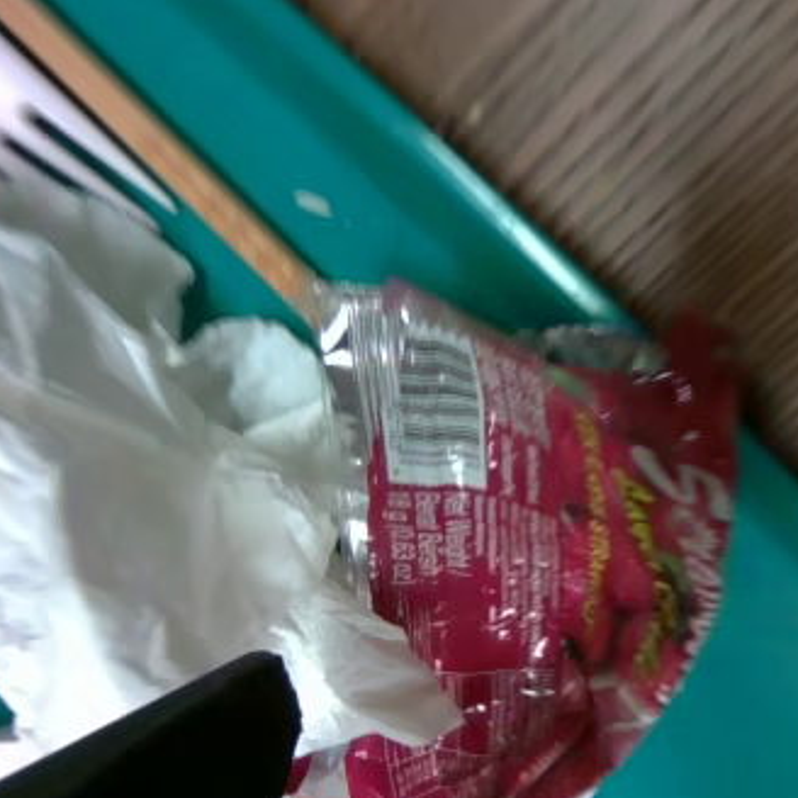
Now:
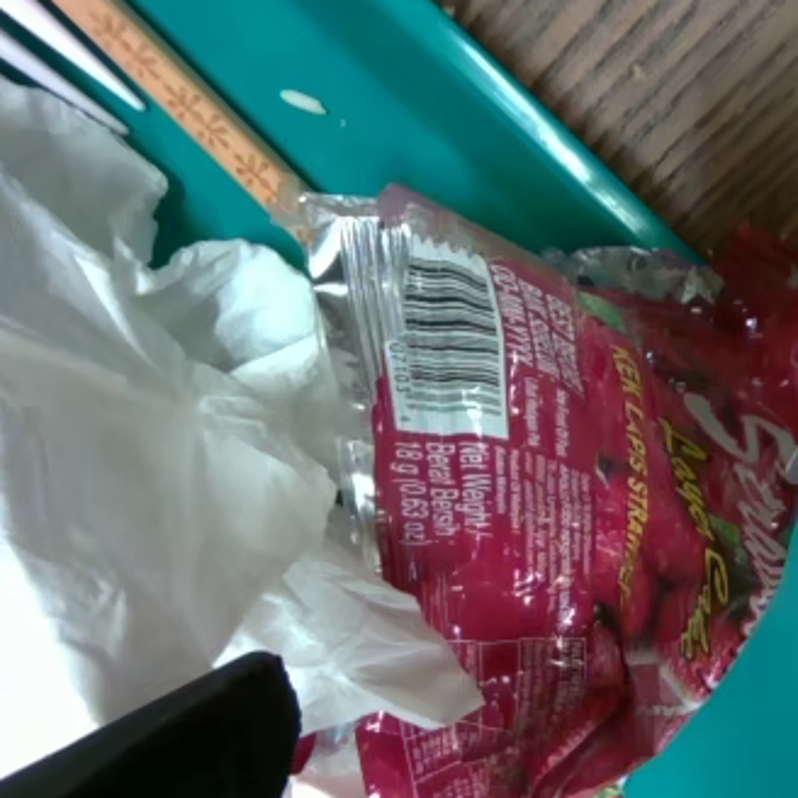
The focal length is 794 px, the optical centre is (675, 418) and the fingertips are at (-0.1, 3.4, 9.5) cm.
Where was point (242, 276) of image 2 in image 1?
[255, 349]
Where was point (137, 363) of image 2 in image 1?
[166, 425]
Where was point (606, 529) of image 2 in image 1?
[572, 568]
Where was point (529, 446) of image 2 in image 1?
[504, 495]
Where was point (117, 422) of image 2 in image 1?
[151, 475]
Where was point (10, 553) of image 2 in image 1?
[69, 584]
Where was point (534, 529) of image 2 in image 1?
[508, 569]
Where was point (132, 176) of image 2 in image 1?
[165, 267]
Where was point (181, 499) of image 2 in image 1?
[202, 542]
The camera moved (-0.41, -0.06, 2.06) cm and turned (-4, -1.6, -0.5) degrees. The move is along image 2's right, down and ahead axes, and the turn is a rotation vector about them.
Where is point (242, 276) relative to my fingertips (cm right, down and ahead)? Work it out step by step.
In image 1: (255, 349)
Lens distortion: small
Corrected for the turn = (255, 349) rotated by (4, 1.6, 0.5) degrees = (280, 291)
Disparity in x = 280 − 242 = 38 px
Pixels from centre = 280 − 675 = -395 px
Depth = (focal length × move right − pixels from centre × move ahead) / disparity = (794 × (-0.41) − (-395) × 2.06) / 38 = (-325.54 − (-813.7)) / 38 = 488.16 / 38 = 12.8 cm
Right of the camera = (x − centre x) × depth / focal length = (242 − 675) × 12.8 / 794 = -7.0 cm
Down from the camera = (y − centre y) × depth / focal length = (276 − 418) × 12.8 / 794 = -2.3 cm
From the fingertips = (right, down, depth) − fingertips = (-7.0, -2.3, 12.8) − (-0.1, 3.4, 9.5) = (-6.9, -5.7, 3.3) cm
If I closed now, would that point be between the fingertips? no
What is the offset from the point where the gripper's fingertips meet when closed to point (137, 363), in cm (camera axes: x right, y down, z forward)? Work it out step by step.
In image 1: (166, 425)
Lens distortion: small
Corrected for the turn = (166, 425) rotated by (4, 1.6, 0.5) degrees = (196, 366)
Disparity in x = 196 − 137 = 59 px
Pixels from centre = 196 − 675 = -479 px
Depth = (focal length × move right − pixels from centre × move ahead) / disparity = (794 × (-0.41) − (-479) × 2.06) / 59 = (-325.54 − (-986.74)) / 59 = 661.2 / 59 = 11.2 cm
Right of the camera = (x − centre x) × depth / focal length = (137 − 675) × 11.2 / 794 = -7.6 cm
Down from the camera = (y − centre y) × depth / focal length = (363 − 418) × 11.2 / 794 = -0.8 cm
From the fingertips = (right, down, depth) − fingertips = (-7.6, -0.8, 11.2) − (-0.1, 3.4, 9.5) = (-7.5, -4.2, 1.7) cm
If I closed now, would that point be between the fingertips? no
